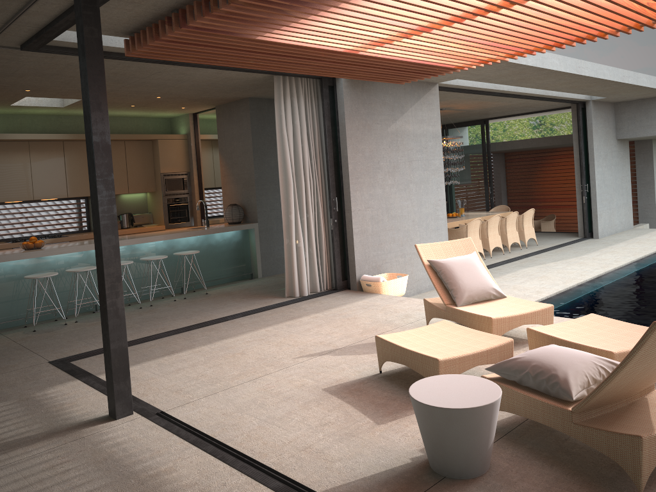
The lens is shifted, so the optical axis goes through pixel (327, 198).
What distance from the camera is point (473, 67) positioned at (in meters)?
6.93

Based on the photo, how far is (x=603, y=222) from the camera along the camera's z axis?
13573mm

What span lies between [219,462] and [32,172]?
7448mm

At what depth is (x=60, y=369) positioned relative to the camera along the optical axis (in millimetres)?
5034

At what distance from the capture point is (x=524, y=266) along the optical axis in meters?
10.4

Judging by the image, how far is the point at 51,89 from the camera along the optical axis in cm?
737

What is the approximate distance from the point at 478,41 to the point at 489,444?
13.0 feet

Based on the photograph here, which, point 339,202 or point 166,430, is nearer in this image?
point 166,430

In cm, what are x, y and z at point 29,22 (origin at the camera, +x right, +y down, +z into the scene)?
(-240, -142, 455)

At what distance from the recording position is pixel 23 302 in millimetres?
6995

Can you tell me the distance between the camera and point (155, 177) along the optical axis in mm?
10452

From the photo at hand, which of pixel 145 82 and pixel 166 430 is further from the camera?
pixel 145 82

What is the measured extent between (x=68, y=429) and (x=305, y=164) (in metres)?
4.58

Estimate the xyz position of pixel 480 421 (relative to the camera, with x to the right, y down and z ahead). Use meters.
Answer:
(0.74, 1.08, 2.75)

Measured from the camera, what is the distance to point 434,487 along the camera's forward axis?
276 centimetres

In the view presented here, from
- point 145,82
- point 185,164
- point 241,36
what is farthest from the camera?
point 185,164

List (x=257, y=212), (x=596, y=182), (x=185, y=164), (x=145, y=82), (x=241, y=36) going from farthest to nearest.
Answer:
(x=596, y=182), (x=185, y=164), (x=257, y=212), (x=145, y=82), (x=241, y=36)

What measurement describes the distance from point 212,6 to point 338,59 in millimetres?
2160

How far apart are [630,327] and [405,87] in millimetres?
5193

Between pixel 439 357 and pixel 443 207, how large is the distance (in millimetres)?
5542

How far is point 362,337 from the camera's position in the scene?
544 centimetres

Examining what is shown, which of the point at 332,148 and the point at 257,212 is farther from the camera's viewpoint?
the point at 257,212

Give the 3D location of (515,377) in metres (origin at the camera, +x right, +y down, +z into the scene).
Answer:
(1.07, 1.02, 3.23)
